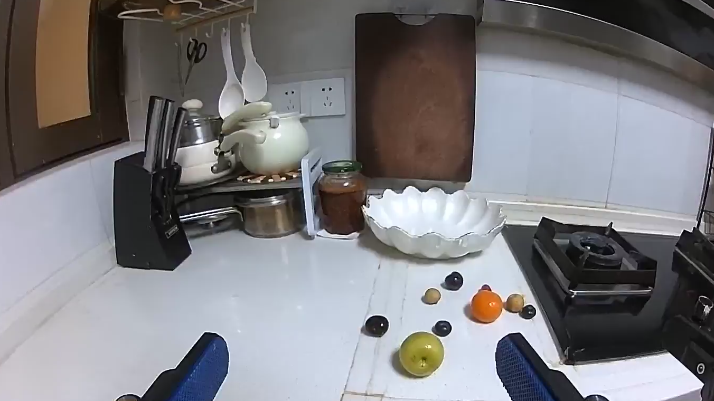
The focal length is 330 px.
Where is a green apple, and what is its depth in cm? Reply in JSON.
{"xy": [422, 351], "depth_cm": 31.7}
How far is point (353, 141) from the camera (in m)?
0.748
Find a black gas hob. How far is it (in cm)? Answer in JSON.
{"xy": [586, 321], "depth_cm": 37.3}
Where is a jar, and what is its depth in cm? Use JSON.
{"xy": [343, 185], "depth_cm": 63.8}
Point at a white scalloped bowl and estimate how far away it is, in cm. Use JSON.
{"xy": [434, 223], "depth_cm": 71.2}
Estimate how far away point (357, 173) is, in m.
0.654
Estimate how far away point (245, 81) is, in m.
0.627
